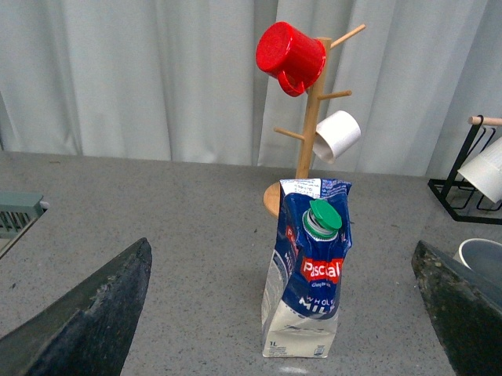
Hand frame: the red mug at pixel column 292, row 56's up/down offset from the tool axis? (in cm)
up 1.9 centimeters
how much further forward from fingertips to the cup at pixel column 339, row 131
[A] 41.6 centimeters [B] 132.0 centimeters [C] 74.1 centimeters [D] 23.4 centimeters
[A] 41.6 centimeters
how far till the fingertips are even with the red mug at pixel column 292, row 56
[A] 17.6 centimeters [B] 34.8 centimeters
[B] 34.8 centimeters
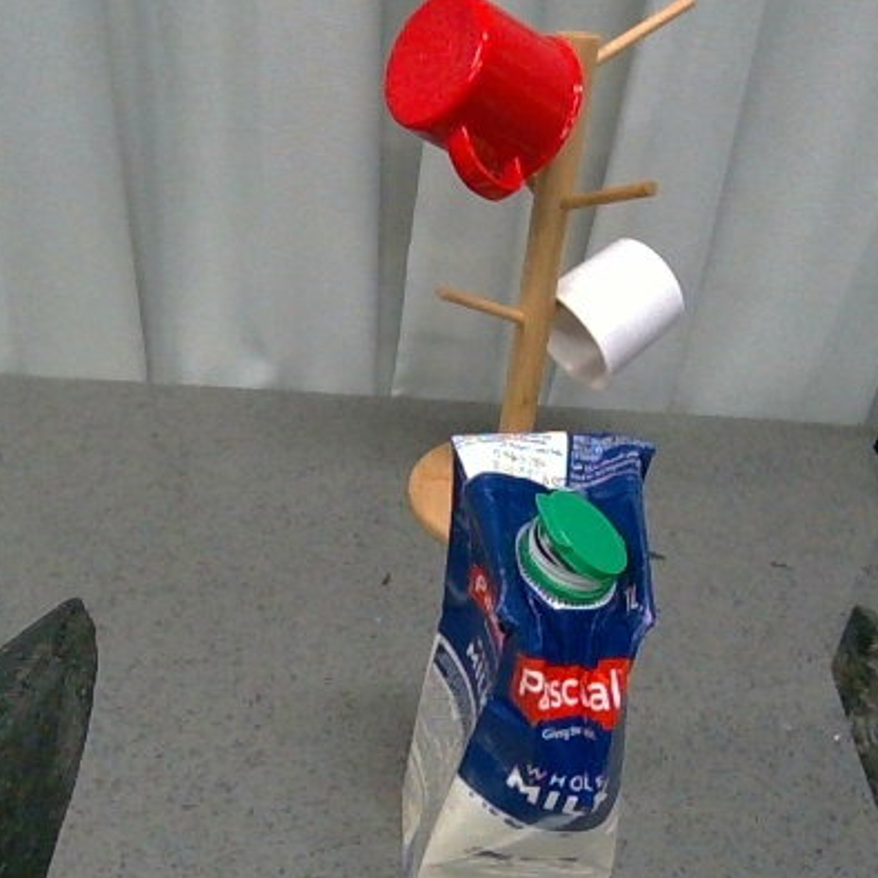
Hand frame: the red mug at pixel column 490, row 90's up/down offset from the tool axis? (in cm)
up 1.7 centimeters
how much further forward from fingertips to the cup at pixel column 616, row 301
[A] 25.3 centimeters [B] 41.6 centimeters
[B] 41.6 centimeters
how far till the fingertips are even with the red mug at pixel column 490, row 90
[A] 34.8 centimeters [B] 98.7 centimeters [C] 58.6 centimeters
[A] 34.8 centimeters
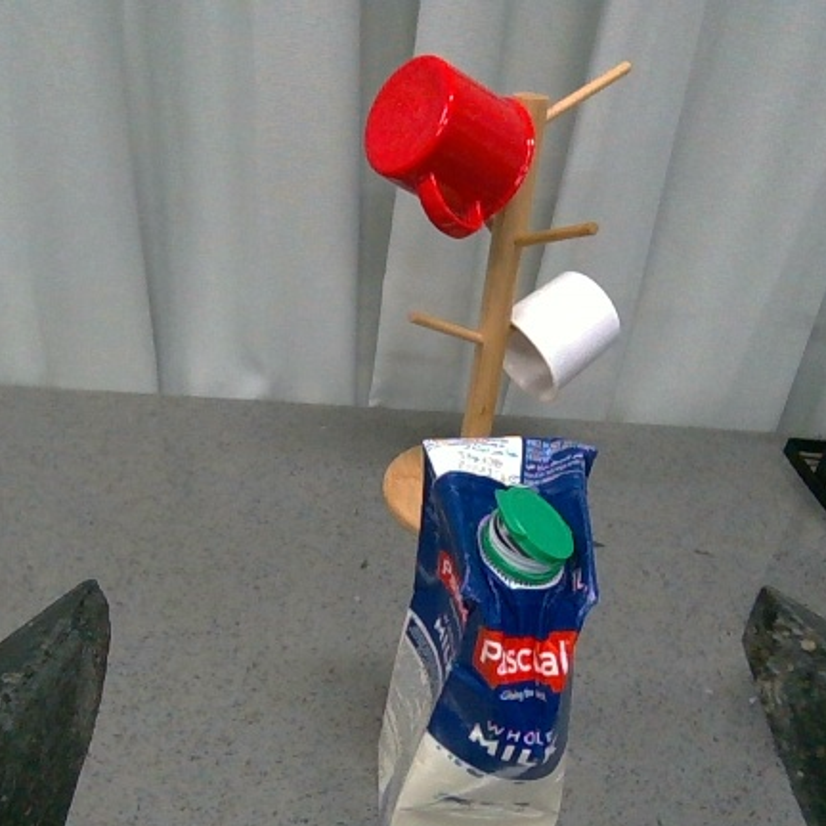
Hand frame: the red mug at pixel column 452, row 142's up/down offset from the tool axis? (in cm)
up 1.7 centimeters
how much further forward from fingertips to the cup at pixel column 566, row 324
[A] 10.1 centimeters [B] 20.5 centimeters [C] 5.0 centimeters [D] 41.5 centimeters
[D] 41.5 centimeters
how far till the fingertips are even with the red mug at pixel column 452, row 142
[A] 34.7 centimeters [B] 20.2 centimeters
[A] 34.7 centimeters
